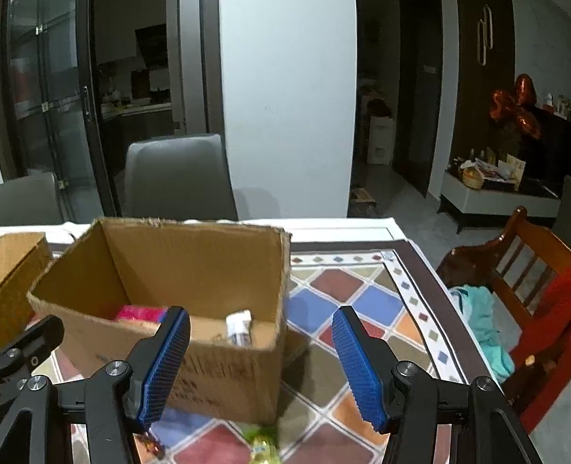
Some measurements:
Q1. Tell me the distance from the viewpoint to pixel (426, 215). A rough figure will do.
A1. Roughly 91 in

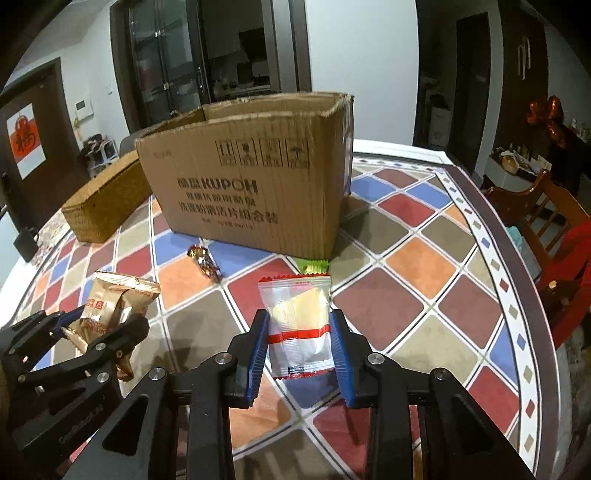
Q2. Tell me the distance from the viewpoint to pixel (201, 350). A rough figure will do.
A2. Roughly 7 in

